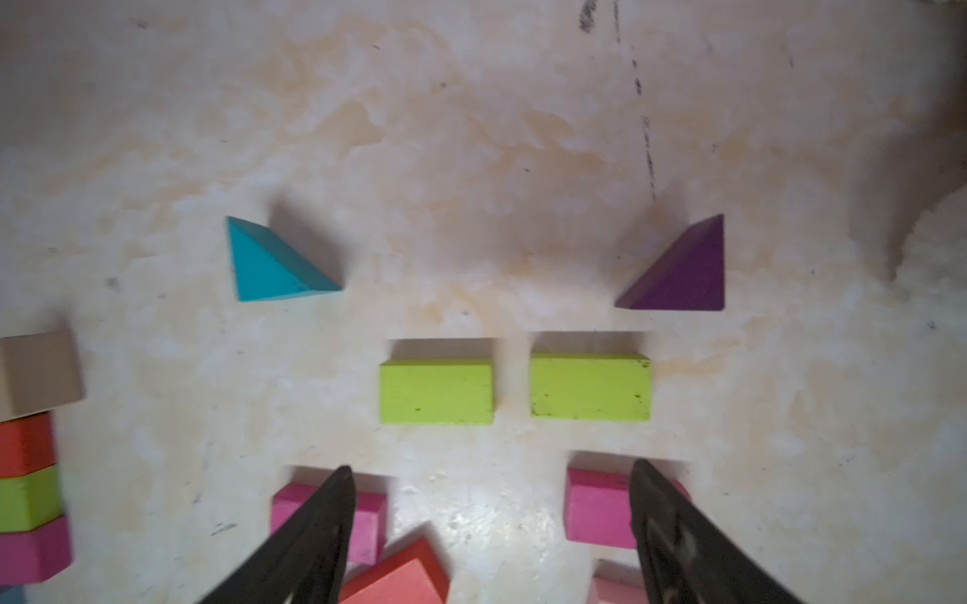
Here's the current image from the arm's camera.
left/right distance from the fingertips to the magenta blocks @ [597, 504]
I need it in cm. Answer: 5.5 cm to the right or so.
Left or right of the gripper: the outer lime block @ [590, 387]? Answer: Right, I think.
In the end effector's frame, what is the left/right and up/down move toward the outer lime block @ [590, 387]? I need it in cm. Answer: Move the gripper 5.2 cm to the right and 2.6 cm down.
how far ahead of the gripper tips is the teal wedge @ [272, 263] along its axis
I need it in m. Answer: The teal wedge @ [272, 263]: 0.094 m.
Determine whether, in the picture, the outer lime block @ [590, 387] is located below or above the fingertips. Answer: In the picture, the outer lime block @ [590, 387] is above the fingertips.
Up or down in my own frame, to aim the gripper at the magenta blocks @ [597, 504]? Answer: In the tool frame, pointing straight at the magenta blocks @ [597, 504] requires the gripper to move down.
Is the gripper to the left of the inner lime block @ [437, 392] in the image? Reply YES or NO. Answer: NO
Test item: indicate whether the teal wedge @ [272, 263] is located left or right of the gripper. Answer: The answer is left.
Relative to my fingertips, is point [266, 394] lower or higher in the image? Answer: In the image, point [266, 394] appears higher than the fingertips.
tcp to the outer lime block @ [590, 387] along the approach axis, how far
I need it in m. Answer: Close to 0.072 m.
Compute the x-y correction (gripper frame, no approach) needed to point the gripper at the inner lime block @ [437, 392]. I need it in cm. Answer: The alignment correction needed for the inner lime block @ [437, 392] in the tool frame is 2.6 cm to the left and 3.2 cm down.
